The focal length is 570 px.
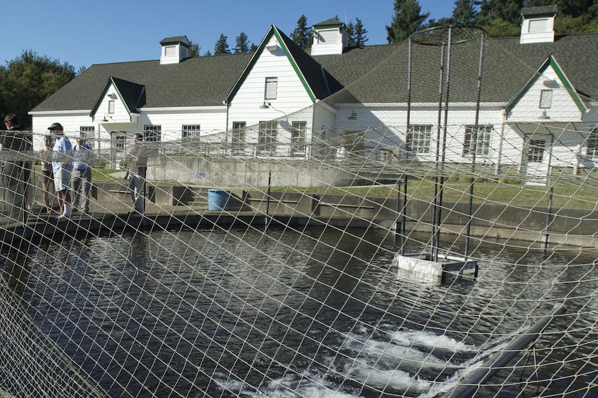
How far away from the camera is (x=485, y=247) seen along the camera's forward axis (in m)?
13.1

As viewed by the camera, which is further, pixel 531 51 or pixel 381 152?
pixel 531 51

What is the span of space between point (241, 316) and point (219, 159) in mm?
2446

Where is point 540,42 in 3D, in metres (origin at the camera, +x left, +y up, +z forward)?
(-11.48, 7.45, 30.98)

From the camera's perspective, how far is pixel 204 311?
6619mm

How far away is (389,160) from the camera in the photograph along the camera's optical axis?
6.11m

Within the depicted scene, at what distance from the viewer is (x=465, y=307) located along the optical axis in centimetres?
773

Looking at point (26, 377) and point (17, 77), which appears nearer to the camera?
point (26, 377)

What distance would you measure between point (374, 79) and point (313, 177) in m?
15.8

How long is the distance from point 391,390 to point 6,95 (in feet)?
189

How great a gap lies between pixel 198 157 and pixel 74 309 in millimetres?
2876

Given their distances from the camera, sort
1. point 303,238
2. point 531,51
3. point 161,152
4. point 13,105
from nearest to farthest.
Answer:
point 161,152, point 303,238, point 531,51, point 13,105

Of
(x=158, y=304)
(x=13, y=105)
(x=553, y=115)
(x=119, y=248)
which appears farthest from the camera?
(x=13, y=105)

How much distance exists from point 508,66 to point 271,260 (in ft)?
68.4

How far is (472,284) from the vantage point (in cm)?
905

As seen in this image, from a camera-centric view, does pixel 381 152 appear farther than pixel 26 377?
Yes

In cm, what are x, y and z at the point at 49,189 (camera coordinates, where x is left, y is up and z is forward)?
(405, 17, 884)

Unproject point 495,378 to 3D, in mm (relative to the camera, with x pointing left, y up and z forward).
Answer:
(-1496, -1399, 4571)

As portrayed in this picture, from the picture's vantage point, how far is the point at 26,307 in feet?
20.2

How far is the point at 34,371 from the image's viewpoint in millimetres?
3841

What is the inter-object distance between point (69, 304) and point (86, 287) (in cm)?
79

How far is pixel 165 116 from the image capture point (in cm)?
3263

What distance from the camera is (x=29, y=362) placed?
13.3 feet
